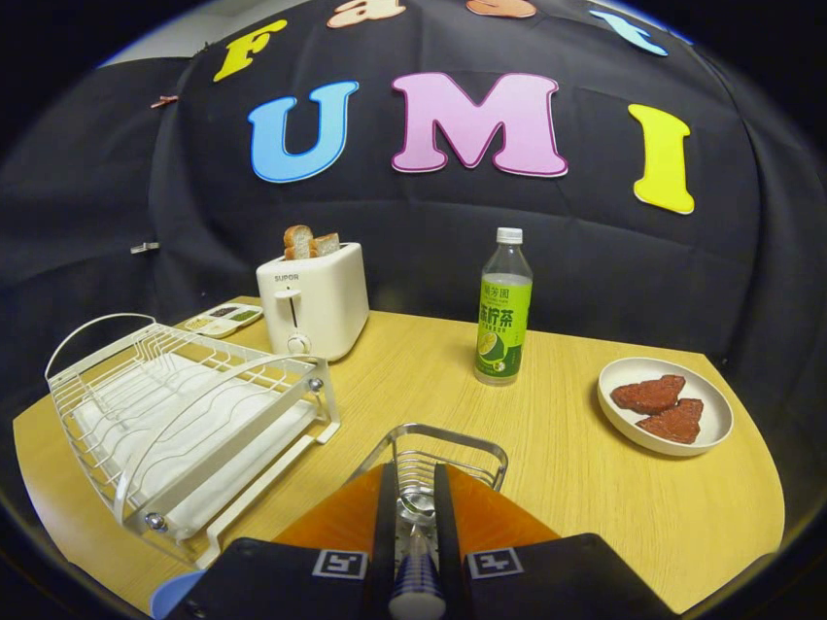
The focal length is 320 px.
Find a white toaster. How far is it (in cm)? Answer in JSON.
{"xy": [312, 304], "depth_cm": 39.3}
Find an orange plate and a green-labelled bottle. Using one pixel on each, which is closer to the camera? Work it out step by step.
Orange plate: at (327, 526), depth ≈ 8.5 cm
Green-labelled bottle: at (504, 315), depth ≈ 34.4 cm
Depths: 8.5 < 34.4
Closer to the camera: orange plate
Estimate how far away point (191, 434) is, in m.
0.26
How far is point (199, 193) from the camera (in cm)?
66.9
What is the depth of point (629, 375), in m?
0.37
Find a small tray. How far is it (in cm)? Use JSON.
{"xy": [223, 319], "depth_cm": 57.6}
